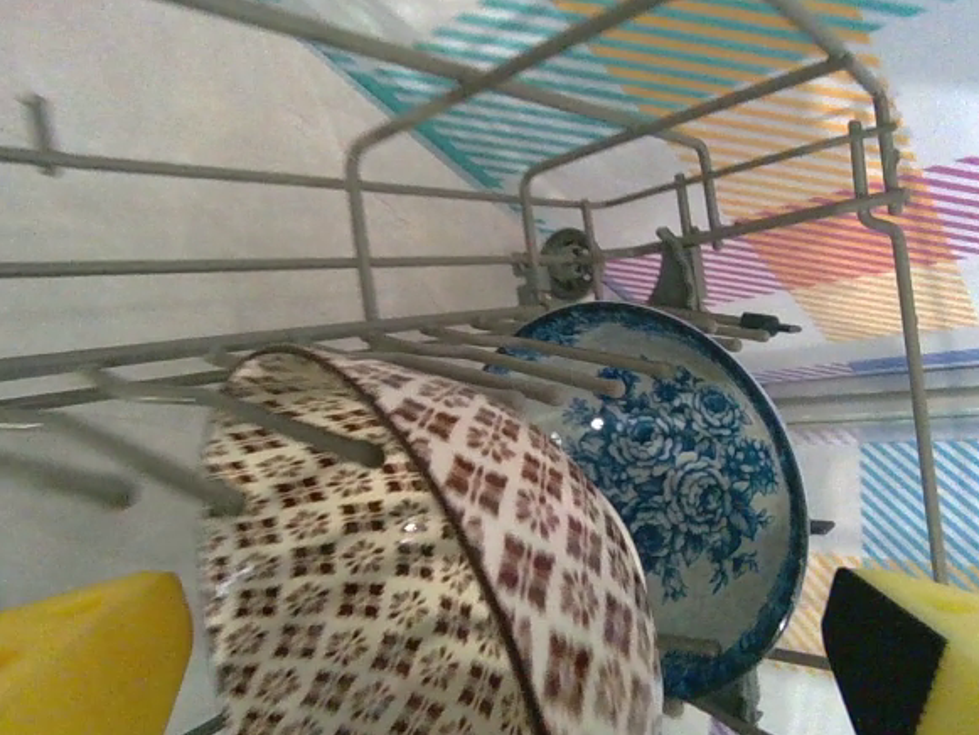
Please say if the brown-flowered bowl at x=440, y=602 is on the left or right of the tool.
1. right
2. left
2
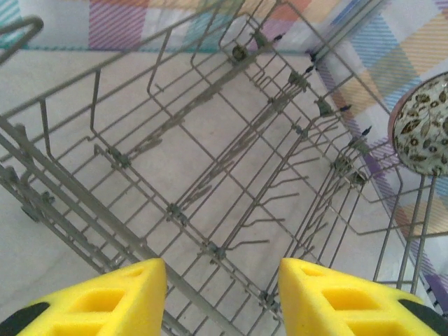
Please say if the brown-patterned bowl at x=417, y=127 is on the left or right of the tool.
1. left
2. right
2
